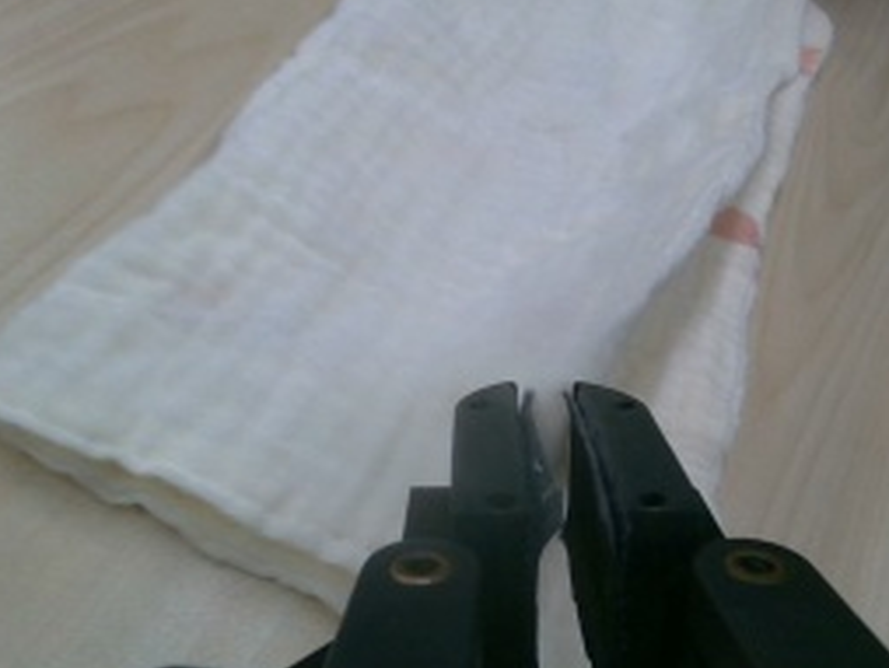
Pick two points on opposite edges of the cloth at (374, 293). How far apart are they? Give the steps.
Real span: about 16.8 cm
Opposite edges: (43, 293), (754, 293)
Span in the image = 754 - 43 = 711 px
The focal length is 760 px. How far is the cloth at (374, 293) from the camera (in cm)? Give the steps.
Depth = focal length * real span / span in the image = 760 * 16.8 / 711 = 18.0 cm
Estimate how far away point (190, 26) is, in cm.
20.8
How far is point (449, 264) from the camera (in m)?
0.180
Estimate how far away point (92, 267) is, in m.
0.161
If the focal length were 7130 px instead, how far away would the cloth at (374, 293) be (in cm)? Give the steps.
Depth = focal length * real span / span in the image = 7130 * 16.8 / 711 = 168.5 cm
